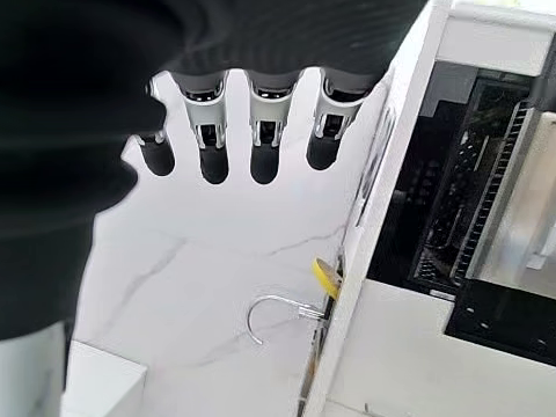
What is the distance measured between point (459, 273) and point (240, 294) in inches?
32.66

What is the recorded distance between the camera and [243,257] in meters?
1.450

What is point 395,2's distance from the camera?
0.073 m

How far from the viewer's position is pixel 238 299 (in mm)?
1492

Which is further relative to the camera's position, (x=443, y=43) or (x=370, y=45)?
(x=443, y=43)

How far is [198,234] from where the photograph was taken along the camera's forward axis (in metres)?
1.468

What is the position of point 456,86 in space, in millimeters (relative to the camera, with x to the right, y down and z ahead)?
(390, -268, 886)

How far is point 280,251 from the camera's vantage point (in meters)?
1.420

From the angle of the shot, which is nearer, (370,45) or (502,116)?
(370,45)

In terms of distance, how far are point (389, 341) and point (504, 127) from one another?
0.589 metres

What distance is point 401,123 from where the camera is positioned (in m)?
0.913

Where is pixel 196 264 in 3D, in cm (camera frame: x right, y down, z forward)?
(-34.8, 23.9, 149.4)

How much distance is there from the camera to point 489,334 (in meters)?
0.935

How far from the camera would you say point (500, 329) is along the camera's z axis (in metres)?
0.928

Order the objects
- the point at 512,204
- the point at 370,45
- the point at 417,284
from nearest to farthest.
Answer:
the point at 370,45 → the point at 512,204 → the point at 417,284

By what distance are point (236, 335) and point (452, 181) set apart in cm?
103.9

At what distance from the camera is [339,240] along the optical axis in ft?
4.501

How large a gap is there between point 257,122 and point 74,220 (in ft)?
0.374

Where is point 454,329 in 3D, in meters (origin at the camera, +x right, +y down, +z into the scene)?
(0.430, 0.301, 0.953)

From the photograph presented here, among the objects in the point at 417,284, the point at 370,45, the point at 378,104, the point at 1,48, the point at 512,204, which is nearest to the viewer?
the point at 1,48

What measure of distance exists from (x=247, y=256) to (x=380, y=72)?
1.373 meters

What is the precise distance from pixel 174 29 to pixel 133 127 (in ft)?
0.061

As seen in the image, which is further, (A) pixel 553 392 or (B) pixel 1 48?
(A) pixel 553 392
